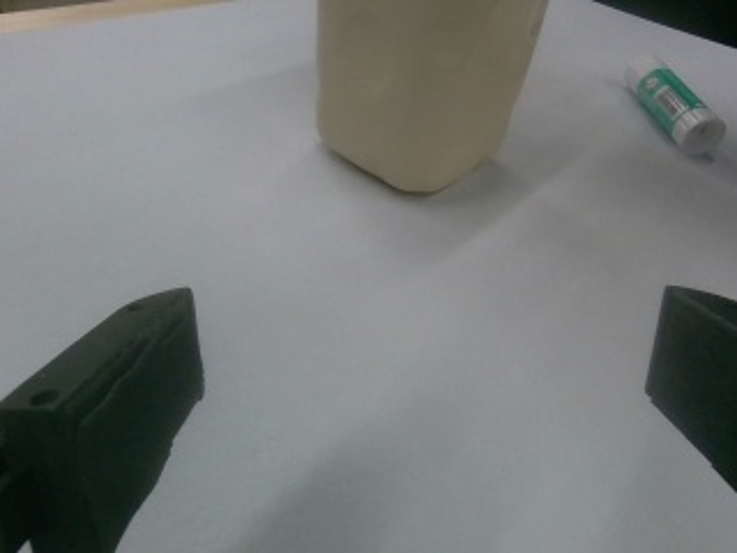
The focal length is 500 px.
Question: Is pixel [482, 286] less than 300 mm out from the lens?
(a) Yes (b) No
Answer: (a)

Question: Is pixel [484, 270] nearer to the camera than pixel [613, 411], or the other way round?
(a) pixel [484, 270] (b) pixel [613, 411]
Answer: (b)

Question: distance camera pixel [344, 455]
(a) 150 mm (b) 78 mm
Answer: (a)

Question: Is the distance from the camera to pixel [708, 171] smaller than the distance from the camera to pixel [86, 245]?
(a) No (b) Yes
Answer: (a)

Question: From the camera, how far is pixel [270, 254]?
(a) 331 mm (b) 207 mm
Answer: (b)

Question: Compute the norm of the vector from pixel [86, 245] to pixel [613, 411].
(a) 119 mm (b) 208 mm
Answer: (b)

Question: How far is pixel [484, 270] away from pixel [708, 171]?
(a) 184 mm (b) 282 mm
Answer: (a)

Question: If I drew a straight line from pixel [344, 455] to pixel [482, 286], how long would it be?
(a) 254 mm (b) 129 mm (c) 181 mm (d) 92 mm
Answer: (d)

